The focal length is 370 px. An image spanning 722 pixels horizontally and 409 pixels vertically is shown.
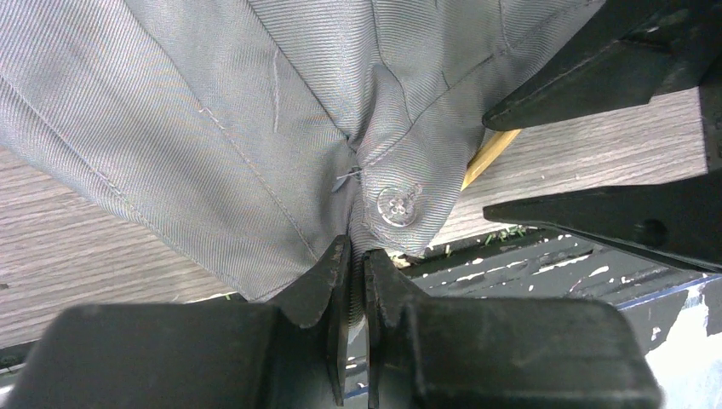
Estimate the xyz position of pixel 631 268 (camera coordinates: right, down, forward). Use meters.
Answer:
(0.176, 0.040, 0.236)

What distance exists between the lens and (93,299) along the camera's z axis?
0.172 m

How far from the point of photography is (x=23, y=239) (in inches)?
6.31

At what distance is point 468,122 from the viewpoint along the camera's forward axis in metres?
0.162

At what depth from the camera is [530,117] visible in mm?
158

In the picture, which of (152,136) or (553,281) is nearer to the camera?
(152,136)

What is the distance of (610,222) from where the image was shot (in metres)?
0.107

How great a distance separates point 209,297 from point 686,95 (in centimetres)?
29.4

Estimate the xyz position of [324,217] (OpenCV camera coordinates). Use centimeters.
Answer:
(-1.4, 0.4, 14.9)

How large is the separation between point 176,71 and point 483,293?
19.2 centimetres

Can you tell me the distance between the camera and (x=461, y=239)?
0.684 feet

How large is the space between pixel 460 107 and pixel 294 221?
86mm

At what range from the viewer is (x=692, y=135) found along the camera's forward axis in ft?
0.733

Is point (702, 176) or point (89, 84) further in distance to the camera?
point (89, 84)

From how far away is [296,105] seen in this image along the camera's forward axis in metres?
0.143

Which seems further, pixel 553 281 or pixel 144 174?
pixel 553 281

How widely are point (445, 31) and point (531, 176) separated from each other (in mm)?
102

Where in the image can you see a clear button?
(397, 204)
